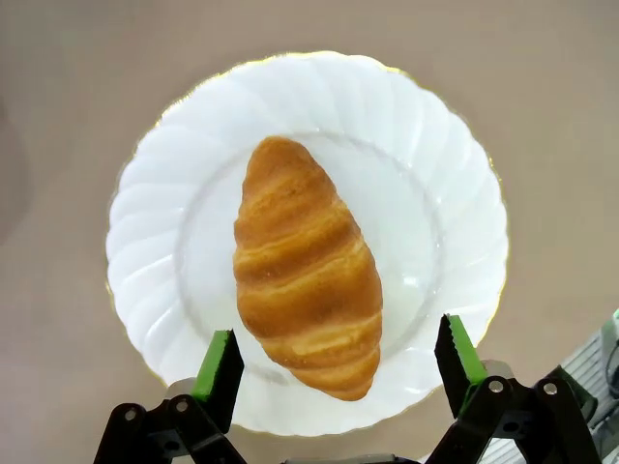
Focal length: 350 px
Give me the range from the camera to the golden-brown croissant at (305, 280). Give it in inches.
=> 5.7 inches
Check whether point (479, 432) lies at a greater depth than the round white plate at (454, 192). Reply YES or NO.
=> NO
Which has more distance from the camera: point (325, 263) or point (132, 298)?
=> point (132, 298)
